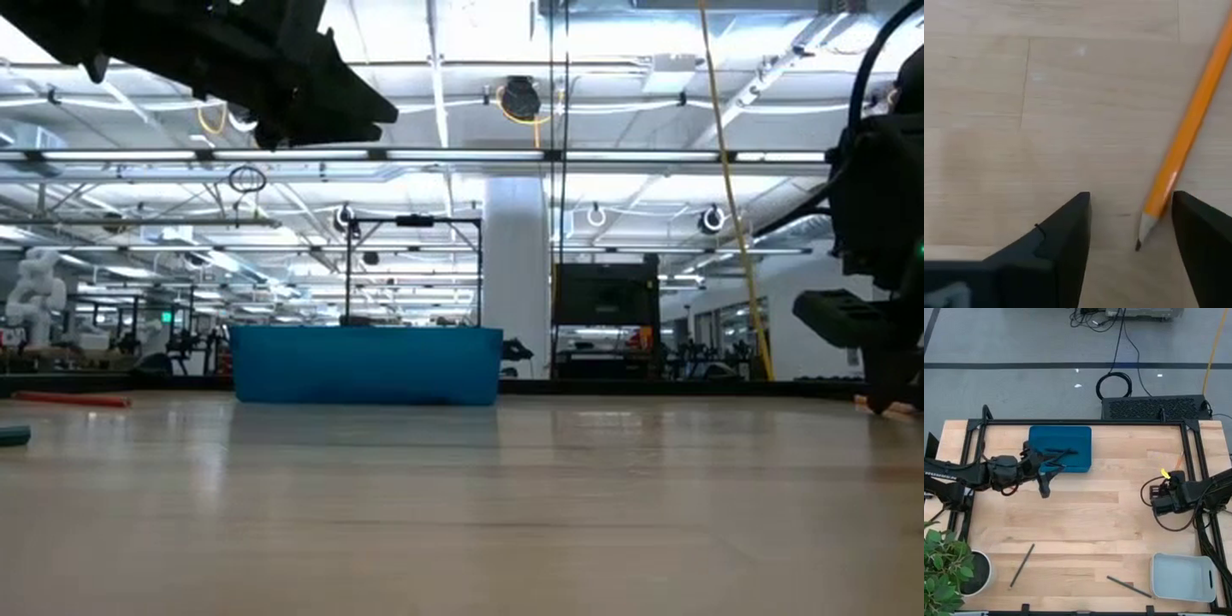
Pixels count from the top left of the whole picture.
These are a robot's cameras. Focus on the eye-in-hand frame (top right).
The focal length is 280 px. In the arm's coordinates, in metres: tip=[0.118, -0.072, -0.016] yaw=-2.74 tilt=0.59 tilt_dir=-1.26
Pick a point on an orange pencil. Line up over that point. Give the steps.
Orange pencil: pixel (1197, 116)
Where the gripper would land: (1130, 202)
Error right in the picture ≈ 0.028 m
Error up in the picture ≈ 0.035 m
Picture right, in the arm's axes = (cos(yaw), sin(yaw)) = (cos(-2.74), sin(-2.74)) = (-0.920, -0.391)
Picture up, in the arm's axes = (-sin(yaw), cos(yaw)) = (0.391, -0.920)
Move = error right × picture right + error up × picture up = 0.028 × (-0.920, -0.391) + 0.035 × (0.391, -0.920) = (-0.012, -0.043) m
Goal = tip + move = (0.118, -0.072) + (-0.012, -0.043) = (0.106, -0.115) m
Distance to move = √((-0.012)² + (-0.043)²) = 0.045 m
Lined up already (within 0.02 m)? 0.045 ≥ 0.02, so no
